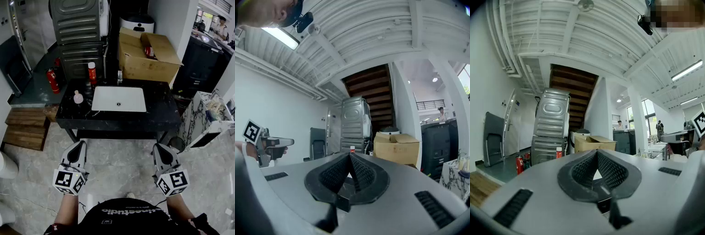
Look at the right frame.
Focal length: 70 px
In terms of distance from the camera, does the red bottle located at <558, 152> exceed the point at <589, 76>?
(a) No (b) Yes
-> (a) No
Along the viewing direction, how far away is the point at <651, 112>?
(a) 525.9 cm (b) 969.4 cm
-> (a) 525.9 cm
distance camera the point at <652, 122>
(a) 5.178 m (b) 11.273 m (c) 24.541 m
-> (a) 5.178 m
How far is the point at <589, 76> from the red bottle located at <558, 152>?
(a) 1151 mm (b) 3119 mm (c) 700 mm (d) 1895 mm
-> (d) 1895 mm
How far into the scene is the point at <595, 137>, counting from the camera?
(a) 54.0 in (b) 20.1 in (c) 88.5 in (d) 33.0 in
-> (a) 54.0 in
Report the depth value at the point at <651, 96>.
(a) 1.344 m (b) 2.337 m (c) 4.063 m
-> (b) 2.337 m
